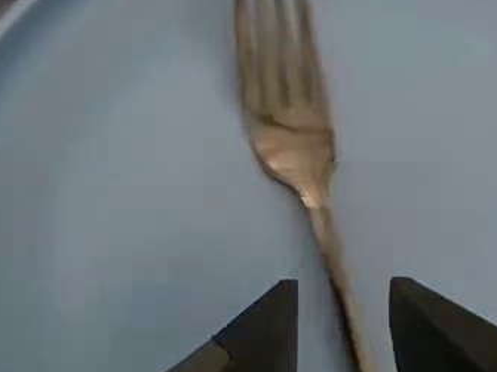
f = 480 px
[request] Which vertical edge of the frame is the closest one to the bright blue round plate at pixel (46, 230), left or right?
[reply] left
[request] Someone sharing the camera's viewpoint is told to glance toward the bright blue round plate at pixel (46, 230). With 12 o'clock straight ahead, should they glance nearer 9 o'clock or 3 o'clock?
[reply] 9 o'clock
